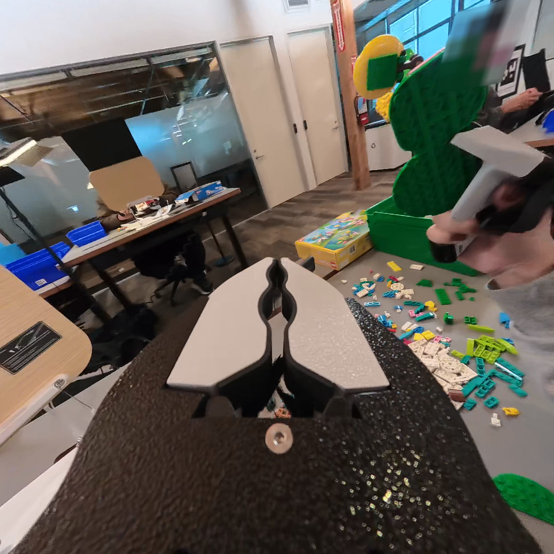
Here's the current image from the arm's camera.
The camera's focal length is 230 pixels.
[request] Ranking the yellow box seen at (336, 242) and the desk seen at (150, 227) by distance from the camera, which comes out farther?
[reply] The desk is the farther one.
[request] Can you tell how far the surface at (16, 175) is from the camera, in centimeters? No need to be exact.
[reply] Maybe 111 centimeters.
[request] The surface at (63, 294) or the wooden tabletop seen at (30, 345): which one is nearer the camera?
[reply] Pretty sure it's the wooden tabletop seen at (30, 345).
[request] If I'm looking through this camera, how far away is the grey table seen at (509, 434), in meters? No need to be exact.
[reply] Roughly 0.28 meters from the viewpoint.
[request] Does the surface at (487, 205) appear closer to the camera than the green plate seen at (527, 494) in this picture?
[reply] Yes.
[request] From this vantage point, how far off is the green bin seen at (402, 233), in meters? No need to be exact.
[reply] Estimated at 0.59 meters.
